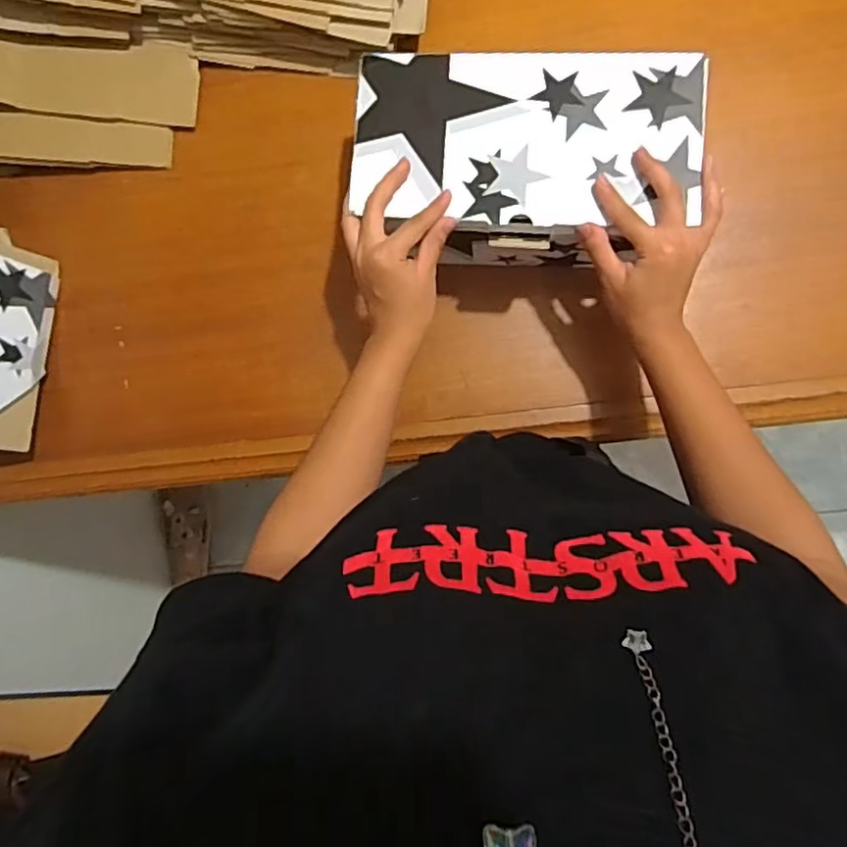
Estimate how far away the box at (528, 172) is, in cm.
53.4
